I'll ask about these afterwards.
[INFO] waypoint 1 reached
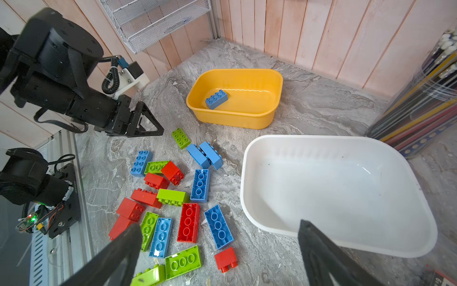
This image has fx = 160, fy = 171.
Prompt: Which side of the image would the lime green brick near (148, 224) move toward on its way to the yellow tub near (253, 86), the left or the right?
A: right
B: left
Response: A

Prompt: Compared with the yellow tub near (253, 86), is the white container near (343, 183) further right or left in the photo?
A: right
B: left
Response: A

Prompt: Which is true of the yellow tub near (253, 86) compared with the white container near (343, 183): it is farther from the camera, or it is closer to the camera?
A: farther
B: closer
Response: A

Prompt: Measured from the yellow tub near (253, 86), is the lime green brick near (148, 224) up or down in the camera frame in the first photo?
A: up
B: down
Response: B

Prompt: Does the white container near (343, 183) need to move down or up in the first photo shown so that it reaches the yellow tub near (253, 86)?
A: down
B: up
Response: B

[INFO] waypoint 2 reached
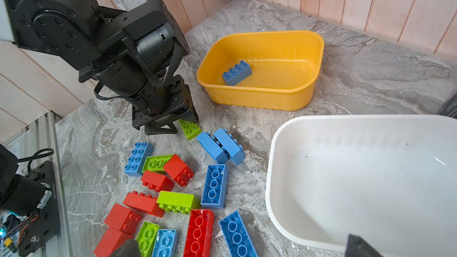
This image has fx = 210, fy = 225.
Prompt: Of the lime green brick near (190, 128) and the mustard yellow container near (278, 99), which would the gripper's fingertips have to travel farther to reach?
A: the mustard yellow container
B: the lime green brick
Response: B

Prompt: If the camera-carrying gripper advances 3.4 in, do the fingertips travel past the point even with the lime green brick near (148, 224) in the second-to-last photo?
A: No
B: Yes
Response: A

